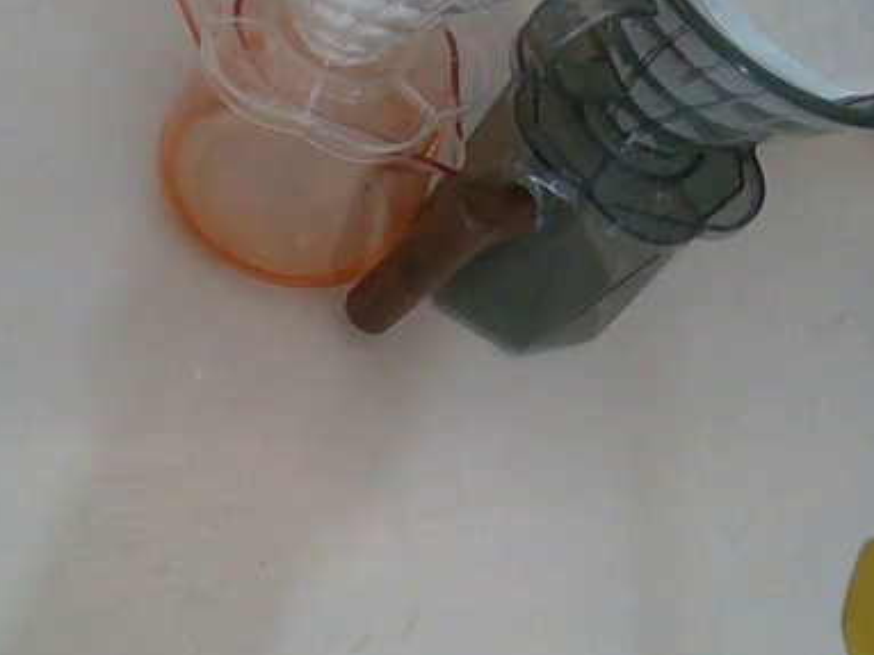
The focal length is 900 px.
What distance is the brown handle at (471, 215) from the camera at (mm)? Roughly is fine. 260 millimetres
Exercise: find the lateral displacement from the fingertips to the brown handle at (471, 215). Use mm. Roughly is fine. Right by 22 millimetres
